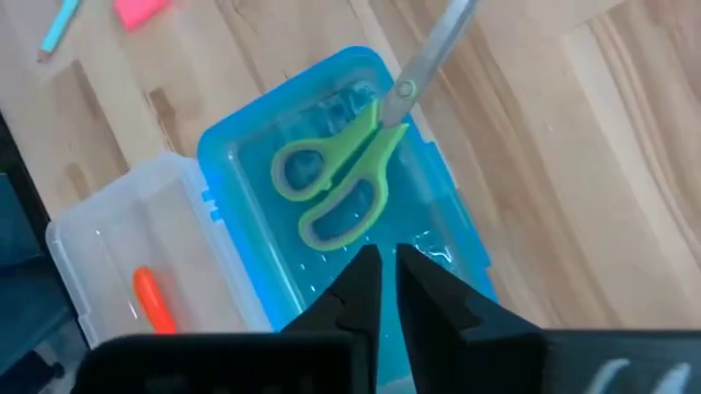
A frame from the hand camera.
sensor-to-pixel (670, 95) distance: 198 millimeters
pixel (29, 212) depth (from camera): 304 millimeters
pixel (597, 320) depth value: 215 millimeters
range to pixel (469, 201): 225 millimeters
less depth (pixel (624, 117) vs pixel (237, 67)): pixel (624, 117)
3D dist pixel (597, 320) to pixel (29, 212): 443 millimeters
